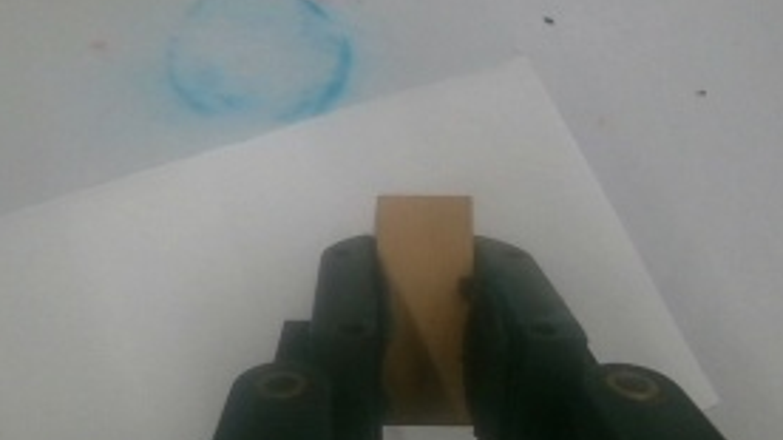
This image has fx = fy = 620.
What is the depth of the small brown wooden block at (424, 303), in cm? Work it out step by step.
True size ≈ 3.5 cm
Edge pixels: (424, 197), (424, 424)
Size in the image = 424 − 197 = 227 px
Distance = focal length × true size ÷ size in the image = 620 × 3.5 ÷ 227 = 9.6 cm
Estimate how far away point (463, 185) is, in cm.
15.2
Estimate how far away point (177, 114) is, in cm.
15.6
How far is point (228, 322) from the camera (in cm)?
13.9
